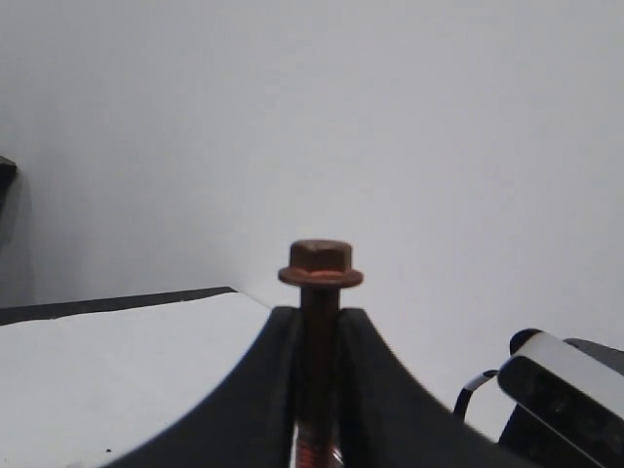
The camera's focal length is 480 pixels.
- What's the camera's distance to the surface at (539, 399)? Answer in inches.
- Approximately 7.4 in.
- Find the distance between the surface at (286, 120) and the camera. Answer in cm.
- About 89.3 cm.
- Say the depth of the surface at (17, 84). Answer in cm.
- 136.8 cm or so.
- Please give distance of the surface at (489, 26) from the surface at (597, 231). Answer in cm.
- Around 30.4 cm, point to point.
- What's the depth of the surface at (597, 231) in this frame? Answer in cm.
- About 59.4 cm from the camera.
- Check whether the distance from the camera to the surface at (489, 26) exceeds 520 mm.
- Yes.
